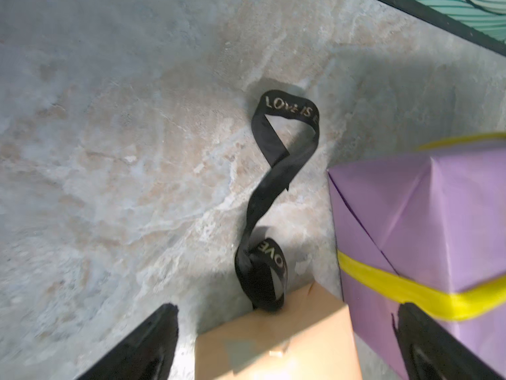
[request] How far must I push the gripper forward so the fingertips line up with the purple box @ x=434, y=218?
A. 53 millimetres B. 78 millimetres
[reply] A.
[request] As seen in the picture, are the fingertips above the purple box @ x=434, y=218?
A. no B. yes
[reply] A.
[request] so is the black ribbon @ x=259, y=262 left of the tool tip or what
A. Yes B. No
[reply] A.
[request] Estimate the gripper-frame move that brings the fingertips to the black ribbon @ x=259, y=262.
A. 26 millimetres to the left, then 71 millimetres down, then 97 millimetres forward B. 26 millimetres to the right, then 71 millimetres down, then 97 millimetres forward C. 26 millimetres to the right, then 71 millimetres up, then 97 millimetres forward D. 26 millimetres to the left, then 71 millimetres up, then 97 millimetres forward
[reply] A.
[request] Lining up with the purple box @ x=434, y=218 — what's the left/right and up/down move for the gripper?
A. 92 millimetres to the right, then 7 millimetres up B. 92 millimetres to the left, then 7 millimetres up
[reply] A.
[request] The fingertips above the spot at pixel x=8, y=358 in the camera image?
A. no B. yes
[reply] B.
